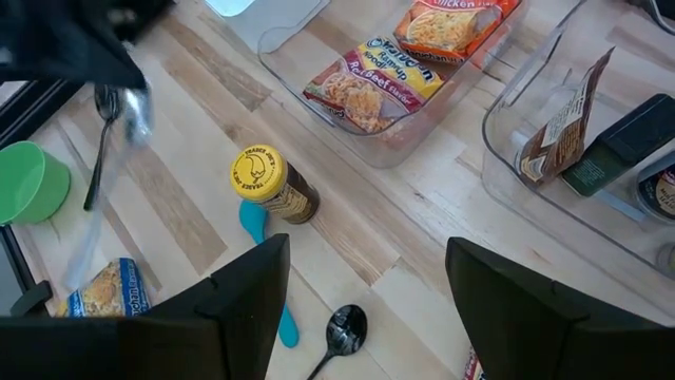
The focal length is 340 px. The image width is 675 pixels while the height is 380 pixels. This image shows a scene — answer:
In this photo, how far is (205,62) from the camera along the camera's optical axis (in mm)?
498

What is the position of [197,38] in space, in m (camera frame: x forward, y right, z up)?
(0.518, -0.213, 0.233)

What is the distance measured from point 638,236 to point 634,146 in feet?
0.348

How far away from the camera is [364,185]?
0.376m

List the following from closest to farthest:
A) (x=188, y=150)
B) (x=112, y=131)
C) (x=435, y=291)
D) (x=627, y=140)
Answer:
(x=627, y=140) → (x=435, y=291) → (x=188, y=150) → (x=112, y=131)

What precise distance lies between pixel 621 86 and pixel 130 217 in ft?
1.910

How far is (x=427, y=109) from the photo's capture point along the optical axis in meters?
0.345

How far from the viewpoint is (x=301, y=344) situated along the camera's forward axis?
1.121 ft

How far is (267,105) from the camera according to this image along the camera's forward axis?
1.458 ft

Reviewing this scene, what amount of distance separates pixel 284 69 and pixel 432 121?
0.704ft

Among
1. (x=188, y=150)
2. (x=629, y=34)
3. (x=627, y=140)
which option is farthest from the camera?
(x=188, y=150)

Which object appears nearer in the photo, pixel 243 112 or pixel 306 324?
pixel 306 324

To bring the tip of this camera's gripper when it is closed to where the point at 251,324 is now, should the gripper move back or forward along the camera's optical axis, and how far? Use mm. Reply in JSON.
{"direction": "back", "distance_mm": 37}

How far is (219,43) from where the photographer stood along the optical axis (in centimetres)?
50.2

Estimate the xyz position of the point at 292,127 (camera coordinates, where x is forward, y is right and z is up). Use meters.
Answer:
(0.424, -0.056, 0.080)

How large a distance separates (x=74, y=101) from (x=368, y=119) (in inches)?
20.21

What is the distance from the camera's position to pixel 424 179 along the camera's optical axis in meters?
0.361

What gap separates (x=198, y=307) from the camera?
6.1cm

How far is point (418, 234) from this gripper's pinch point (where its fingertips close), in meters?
0.248

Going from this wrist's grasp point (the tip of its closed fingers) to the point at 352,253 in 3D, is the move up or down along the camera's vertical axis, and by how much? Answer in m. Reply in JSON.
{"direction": "down", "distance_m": 0.045}

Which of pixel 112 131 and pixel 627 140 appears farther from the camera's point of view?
pixel 112 131

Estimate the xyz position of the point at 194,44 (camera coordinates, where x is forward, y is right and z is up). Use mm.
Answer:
(516, -217, 223)

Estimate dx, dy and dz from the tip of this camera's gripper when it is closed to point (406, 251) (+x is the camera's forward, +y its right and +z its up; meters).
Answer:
(0.234, 0.058, -0.041)

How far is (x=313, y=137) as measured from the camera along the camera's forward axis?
0.411 meters

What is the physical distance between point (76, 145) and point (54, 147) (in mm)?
47

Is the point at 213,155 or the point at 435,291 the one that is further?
the point at 213,155

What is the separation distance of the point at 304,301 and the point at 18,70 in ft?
0.977
